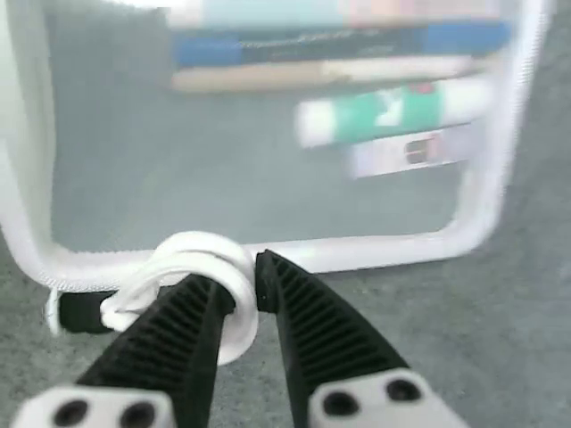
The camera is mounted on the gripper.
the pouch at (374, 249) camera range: 20.0 centimeters.
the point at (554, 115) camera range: 19.5 centimeters.
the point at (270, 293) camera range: 11.9 centimeters.
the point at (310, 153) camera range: 18.5 centimeters.
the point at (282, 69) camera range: 17.6 centimeters.
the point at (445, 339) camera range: 21.6 centimeters.
